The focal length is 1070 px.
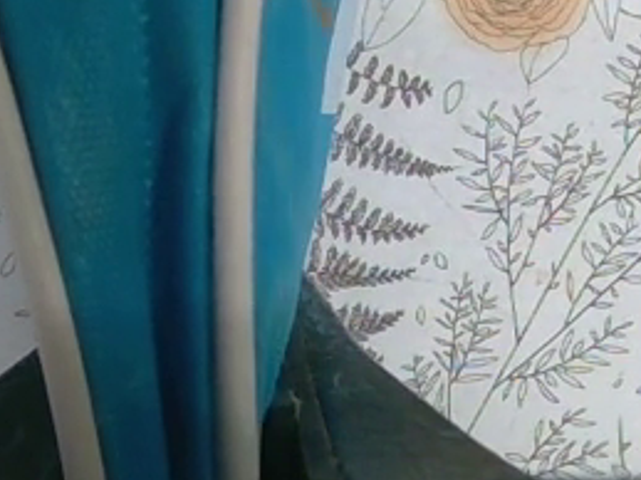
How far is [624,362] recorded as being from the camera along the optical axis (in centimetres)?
31.3

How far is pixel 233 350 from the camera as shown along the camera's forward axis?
0.262 ft

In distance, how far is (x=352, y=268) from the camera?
30.6cm

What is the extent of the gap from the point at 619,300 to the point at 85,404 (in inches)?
9.92

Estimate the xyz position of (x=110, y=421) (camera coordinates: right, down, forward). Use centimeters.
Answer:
(-1.6, 1.3, 7.9)

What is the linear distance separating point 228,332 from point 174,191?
1.2 centimetres

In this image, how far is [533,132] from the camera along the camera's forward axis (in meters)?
0.299

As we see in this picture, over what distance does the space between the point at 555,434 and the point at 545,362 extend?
22mm

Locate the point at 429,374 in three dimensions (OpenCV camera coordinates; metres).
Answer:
(0.030, 0.038, 0.313)

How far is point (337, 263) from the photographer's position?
12.01 inches

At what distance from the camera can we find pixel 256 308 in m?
0.081

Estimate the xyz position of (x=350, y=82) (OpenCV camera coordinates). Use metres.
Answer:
(0.008, -0.044, 0.295)

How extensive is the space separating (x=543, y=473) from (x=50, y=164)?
270 millimetres

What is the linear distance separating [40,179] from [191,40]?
0.047 ft

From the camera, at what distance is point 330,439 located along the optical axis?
0.087 metres

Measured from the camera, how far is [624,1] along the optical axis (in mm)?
292

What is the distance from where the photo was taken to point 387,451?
8.5 cm
